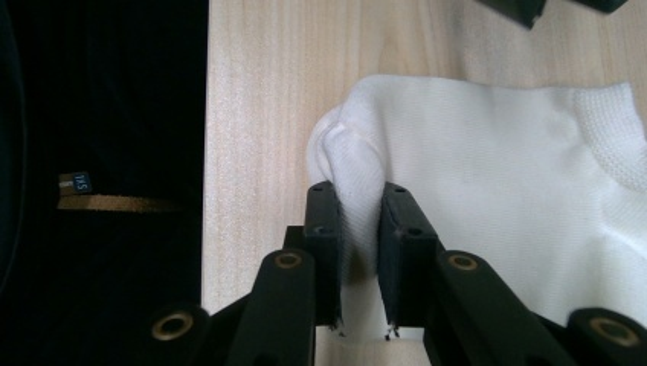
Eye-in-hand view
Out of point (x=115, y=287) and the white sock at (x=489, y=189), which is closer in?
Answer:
Pretty sure it's the white sock at (x=489, y=189).
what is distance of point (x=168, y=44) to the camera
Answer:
About 23.2 cm from the camera.
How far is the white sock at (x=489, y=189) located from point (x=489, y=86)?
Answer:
About 4.8 cm, straight-line.
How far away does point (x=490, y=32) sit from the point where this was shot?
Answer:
It's about 12.7 cm away.
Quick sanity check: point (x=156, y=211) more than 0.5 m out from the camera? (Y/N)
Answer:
N
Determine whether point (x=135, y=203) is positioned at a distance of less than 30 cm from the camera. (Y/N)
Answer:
Y
